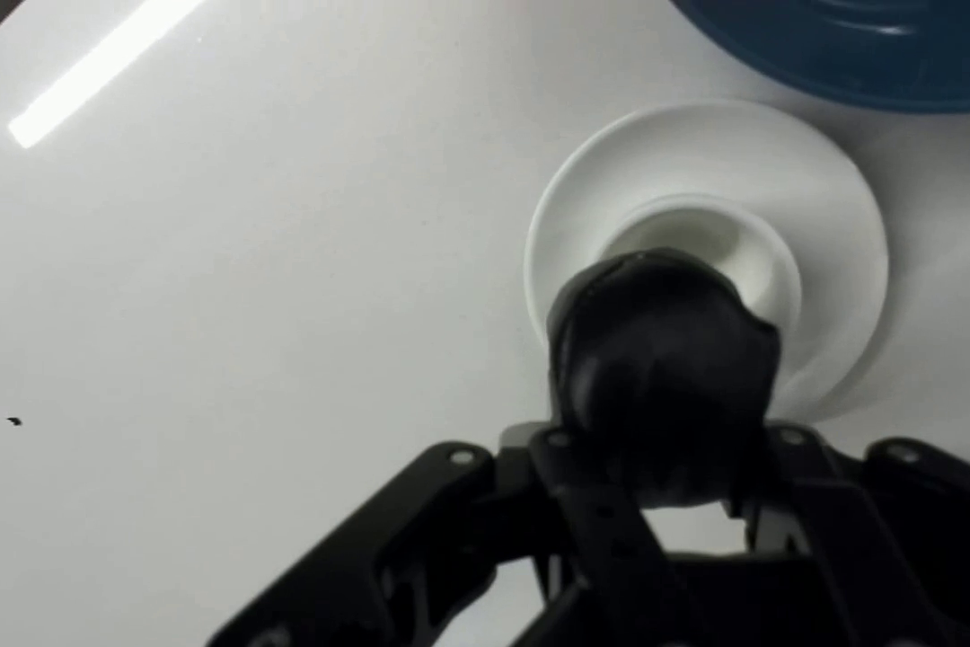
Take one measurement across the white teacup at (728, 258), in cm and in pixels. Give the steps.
Real size ~ 6.2 cm
Edges: (625, 216), (801, 288)
Size in the image = sqrt((801 - 625)**2 + (288 - 216)**2) = 190 px
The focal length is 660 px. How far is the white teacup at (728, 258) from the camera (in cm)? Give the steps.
Distance = focal length * real size / size in the image = 660 * 6.2 / 190 = 21.5 cm
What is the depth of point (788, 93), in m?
0.216
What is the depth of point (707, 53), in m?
0.219
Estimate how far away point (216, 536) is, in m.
0.352
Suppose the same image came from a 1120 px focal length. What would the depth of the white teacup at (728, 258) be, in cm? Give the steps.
Distance = focal length * real size / size in the image = 1120 * 6.2 / 190 = 36.5 cm
